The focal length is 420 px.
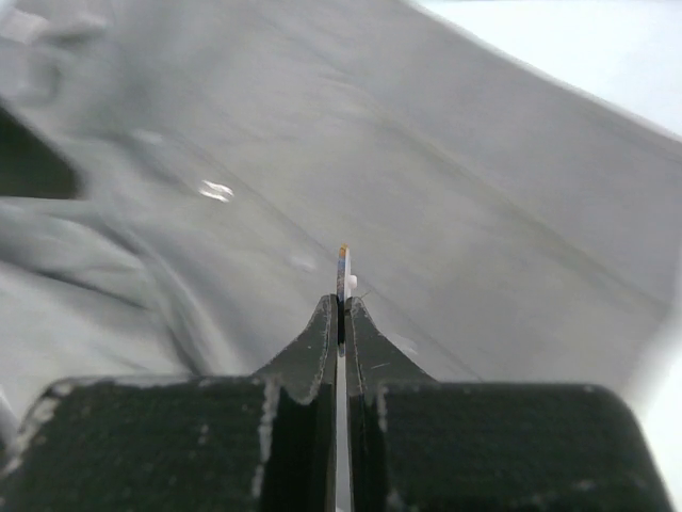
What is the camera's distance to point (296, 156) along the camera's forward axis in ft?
1.075

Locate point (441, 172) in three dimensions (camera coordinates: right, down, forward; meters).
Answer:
(0.071, -0.064, 0.309)

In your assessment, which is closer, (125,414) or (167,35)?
(125,414)

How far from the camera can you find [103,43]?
363 millimetres

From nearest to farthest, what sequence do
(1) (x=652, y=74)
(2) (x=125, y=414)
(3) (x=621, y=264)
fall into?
(2) (x=125, y=414), (3) (x=621, y=264), (1) (x=652, y=74)

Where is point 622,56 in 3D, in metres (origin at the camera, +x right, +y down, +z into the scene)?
(0.210, -0.154, 0.313)

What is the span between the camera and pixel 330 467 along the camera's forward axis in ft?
0.211

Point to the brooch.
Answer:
[343,268]

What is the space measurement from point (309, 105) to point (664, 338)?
0.298m

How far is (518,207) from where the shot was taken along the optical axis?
294 mm

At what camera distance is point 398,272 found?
29.6cm

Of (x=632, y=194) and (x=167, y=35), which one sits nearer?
(x=632, y=194)

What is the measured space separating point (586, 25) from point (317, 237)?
269 millimetres

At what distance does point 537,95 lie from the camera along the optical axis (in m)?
0.312

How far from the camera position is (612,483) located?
0.029 metres

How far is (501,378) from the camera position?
0.874 ft

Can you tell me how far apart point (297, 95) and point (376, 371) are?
0.989 ft

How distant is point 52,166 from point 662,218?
18.48 inches
